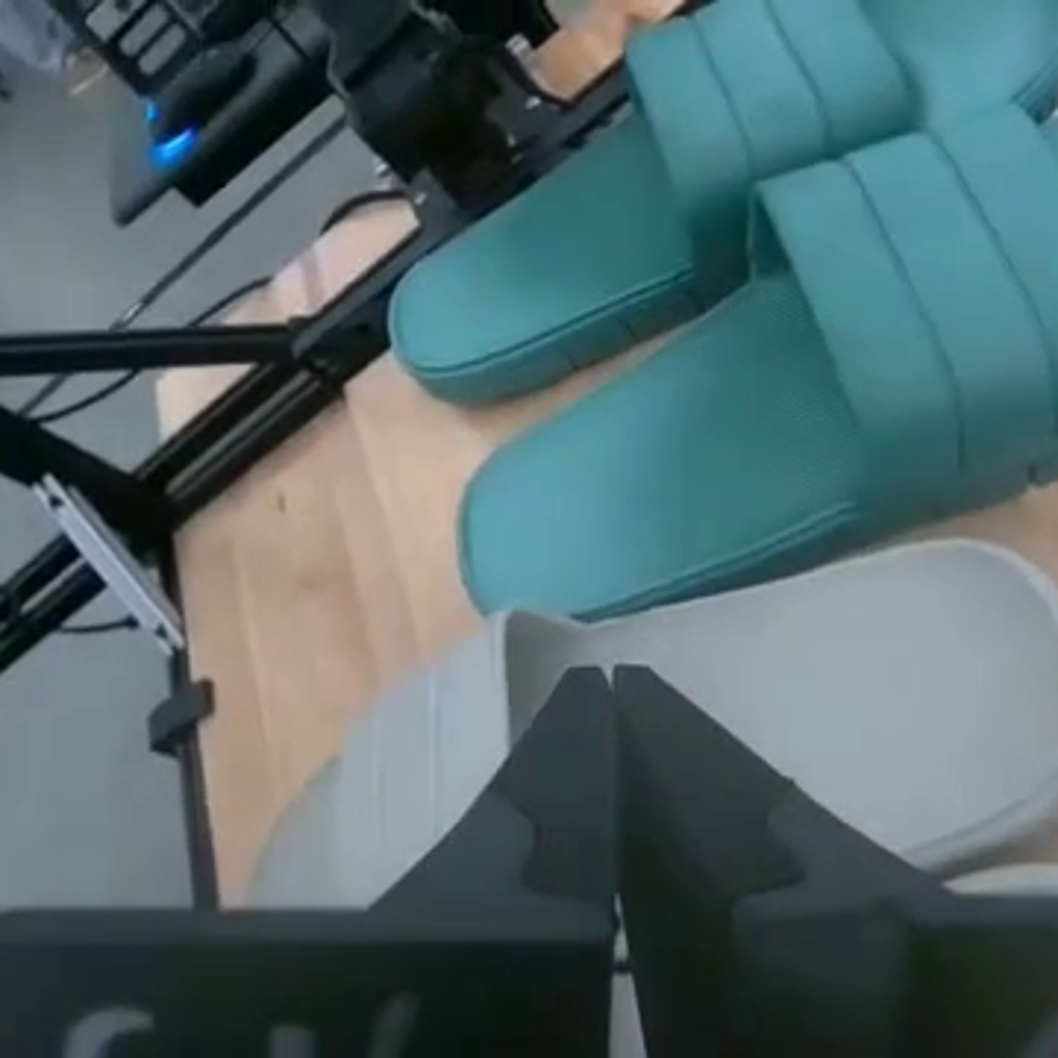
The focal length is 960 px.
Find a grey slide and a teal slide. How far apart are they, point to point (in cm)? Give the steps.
Grey slide: at (894, 671), depth ≈ 24.1 cm
Teal slide: at (1024, 274), depth ≈ 23.1 cm
Difference across the image ≈ 10.1 cm
Depth difference = 24.1 - 23.1 = 1.0 cm
Distance = sqrt(difference across the image^2 + depth difference^2) = sqrt(10.1^2 + 1.0^2) = 10.1 cm
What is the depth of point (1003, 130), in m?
0.252
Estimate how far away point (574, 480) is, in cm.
31.3
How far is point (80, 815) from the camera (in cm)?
211.0
